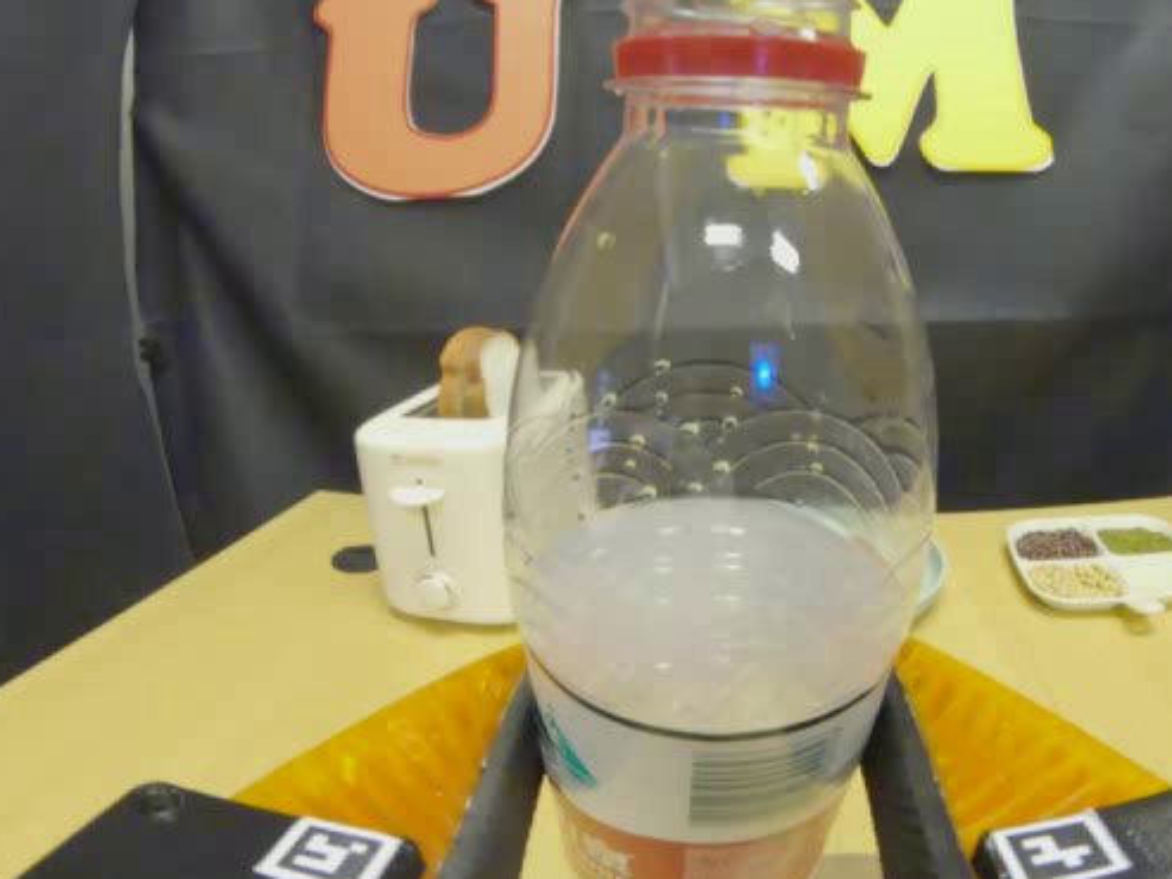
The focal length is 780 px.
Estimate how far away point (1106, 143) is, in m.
0.683
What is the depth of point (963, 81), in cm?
69.8
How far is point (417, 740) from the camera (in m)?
0.103
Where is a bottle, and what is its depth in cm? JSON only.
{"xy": [721, 447], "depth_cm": 8.8}
